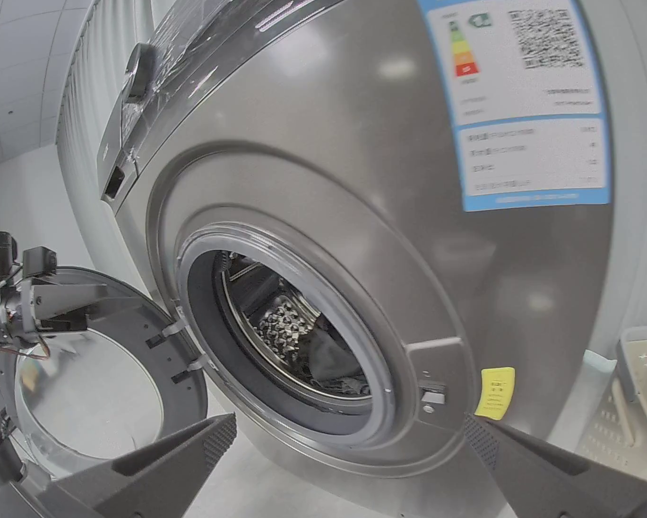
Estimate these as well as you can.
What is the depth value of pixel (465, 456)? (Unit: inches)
roughly 6.2 in
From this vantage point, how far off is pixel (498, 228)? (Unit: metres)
roughly 0.095 m
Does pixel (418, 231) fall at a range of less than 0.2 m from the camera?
yes
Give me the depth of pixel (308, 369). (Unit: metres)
roughly 0.440 m
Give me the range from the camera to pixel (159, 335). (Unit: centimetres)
roughly 33.9 cm
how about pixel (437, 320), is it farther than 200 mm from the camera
no
